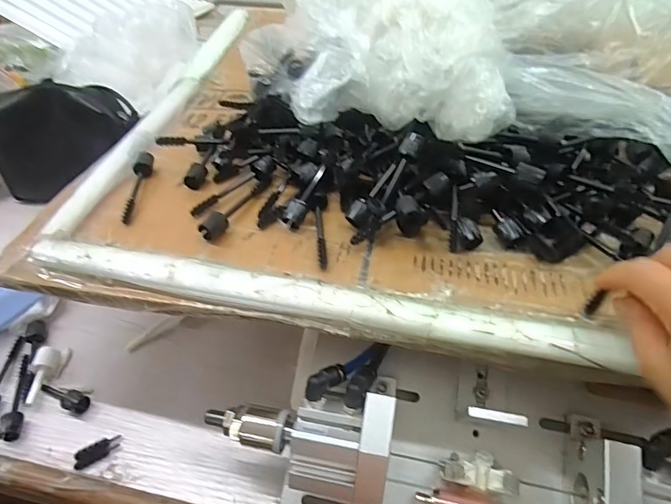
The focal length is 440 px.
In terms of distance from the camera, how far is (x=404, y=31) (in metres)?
0.342

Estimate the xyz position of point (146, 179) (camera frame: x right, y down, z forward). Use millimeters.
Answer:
(-178, -67, 416)

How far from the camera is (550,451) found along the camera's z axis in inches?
13.25

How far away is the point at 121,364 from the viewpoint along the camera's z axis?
444 millimetres

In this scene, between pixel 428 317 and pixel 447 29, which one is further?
pixel 447 29

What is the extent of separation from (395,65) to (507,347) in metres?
0.216

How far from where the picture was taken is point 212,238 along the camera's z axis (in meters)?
0.353

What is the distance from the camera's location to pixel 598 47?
1.522ft

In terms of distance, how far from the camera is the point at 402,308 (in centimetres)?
28.3

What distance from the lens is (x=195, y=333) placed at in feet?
1.526

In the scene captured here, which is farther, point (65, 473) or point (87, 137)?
point (87, 137)

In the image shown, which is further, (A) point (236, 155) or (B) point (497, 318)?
(A) point (236, 155)

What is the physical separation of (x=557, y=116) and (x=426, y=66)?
123mm

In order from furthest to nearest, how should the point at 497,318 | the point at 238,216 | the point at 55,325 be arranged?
the point at 55,325 > the point at 238,216 > the point at 497,318

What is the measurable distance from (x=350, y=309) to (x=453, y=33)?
222 mm

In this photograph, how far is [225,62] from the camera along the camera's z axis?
0.616 metres

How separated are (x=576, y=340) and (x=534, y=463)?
12.7cm

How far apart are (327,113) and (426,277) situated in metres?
0.187

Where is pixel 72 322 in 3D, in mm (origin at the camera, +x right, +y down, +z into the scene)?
(-280, 75, 472)

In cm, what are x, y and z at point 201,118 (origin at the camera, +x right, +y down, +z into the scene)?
(-15.5, -15.5, 51.4)

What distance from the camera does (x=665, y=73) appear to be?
0.439m

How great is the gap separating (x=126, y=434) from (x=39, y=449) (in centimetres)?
7.3

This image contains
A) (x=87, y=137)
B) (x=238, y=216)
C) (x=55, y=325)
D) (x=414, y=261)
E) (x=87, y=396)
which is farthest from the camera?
(x=87, y=137)
